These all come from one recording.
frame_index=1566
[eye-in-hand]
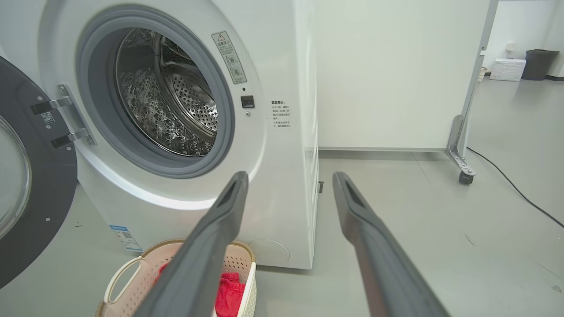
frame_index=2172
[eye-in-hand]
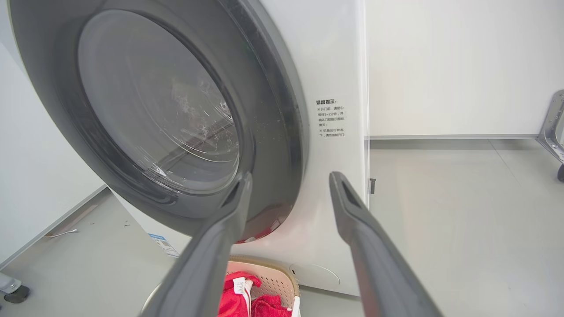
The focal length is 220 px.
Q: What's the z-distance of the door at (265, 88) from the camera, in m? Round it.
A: 0.20 meters
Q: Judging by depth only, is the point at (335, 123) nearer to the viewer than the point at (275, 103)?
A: no
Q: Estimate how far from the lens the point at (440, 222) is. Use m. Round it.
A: 0.57 meters
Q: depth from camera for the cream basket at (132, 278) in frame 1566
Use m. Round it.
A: 0.45 meters
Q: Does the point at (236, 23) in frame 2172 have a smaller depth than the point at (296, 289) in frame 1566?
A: yes
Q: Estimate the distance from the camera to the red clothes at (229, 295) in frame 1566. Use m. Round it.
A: 0.47 meters
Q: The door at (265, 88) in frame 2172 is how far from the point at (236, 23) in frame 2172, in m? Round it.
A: 0.06 meters
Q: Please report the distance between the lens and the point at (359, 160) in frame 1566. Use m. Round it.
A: 1.01 meters
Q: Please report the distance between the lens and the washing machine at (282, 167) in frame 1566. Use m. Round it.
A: 0.39 meters
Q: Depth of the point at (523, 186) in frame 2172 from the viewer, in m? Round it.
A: 0.60 meters
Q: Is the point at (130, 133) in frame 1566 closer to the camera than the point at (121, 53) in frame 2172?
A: no
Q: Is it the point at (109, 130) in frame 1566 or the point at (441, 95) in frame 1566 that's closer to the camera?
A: the point at (109, 130) in frame 1566
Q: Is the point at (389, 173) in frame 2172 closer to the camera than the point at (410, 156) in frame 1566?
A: yes
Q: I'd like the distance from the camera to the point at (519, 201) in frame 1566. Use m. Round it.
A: 0.69 meters
